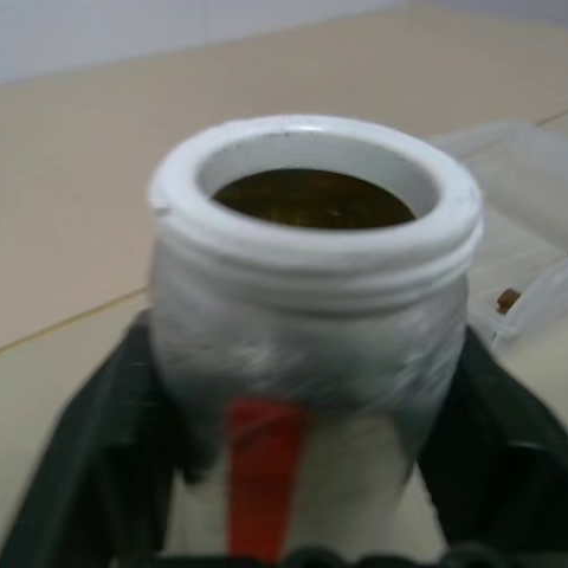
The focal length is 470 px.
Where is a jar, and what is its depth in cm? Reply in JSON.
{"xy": [330, 326], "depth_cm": 5.4}
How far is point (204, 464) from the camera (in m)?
0.069
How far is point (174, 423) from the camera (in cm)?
6.9
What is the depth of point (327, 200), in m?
0.074
